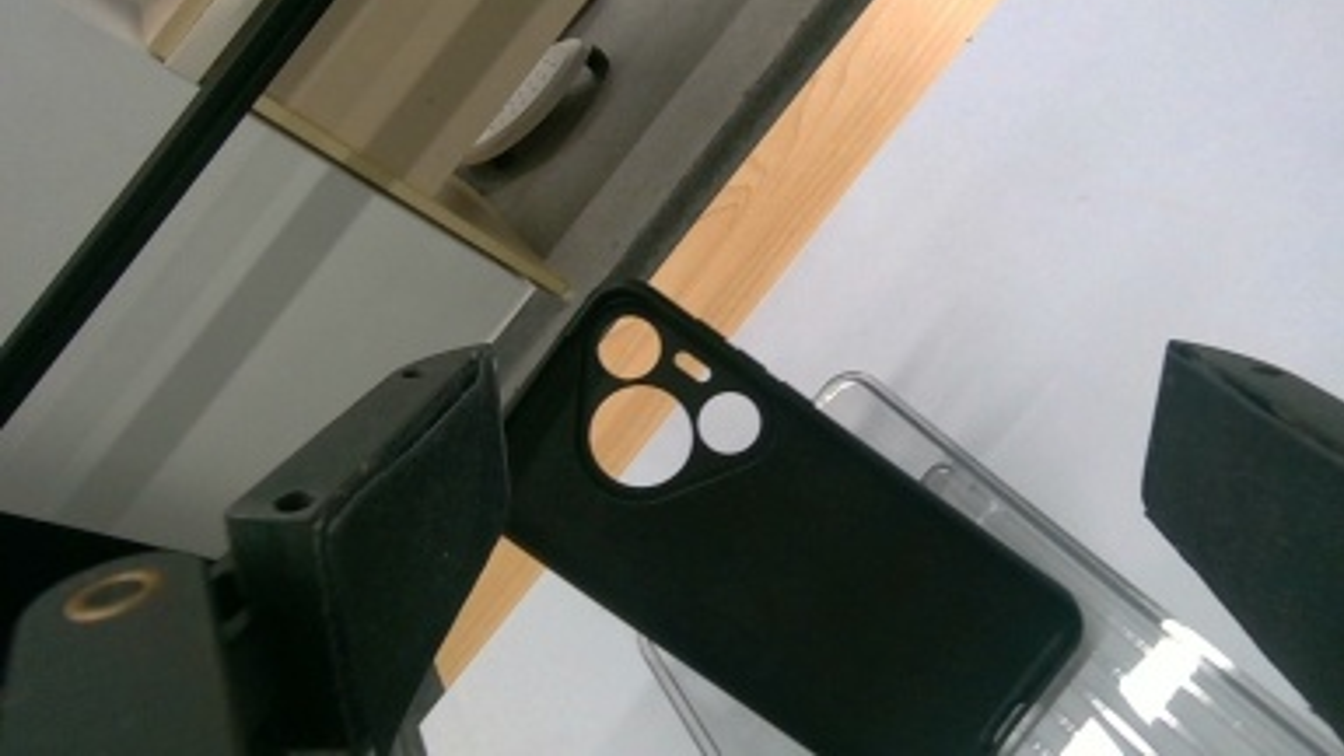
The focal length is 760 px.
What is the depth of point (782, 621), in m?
0.214
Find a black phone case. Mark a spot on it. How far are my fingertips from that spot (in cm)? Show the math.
Where the fingertips would meet: at (809, 385), depth ≈ 11.4 cm
Black phone case: at (789, 565), depth ≈ 21.3 cm
Ahead = object depth - fingertip depth = 21.3 - 11.4 = 9.9 cm
Right of the fingertips ≈ 0.3 cm
Down from the fingertips ≈ 5.7 cm
Total distance = √(ahead² + right² + down²) = √(9.9² + 0.3² + 5.7²) = 11.4 cm
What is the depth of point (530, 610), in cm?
34.2
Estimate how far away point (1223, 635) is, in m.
0.201
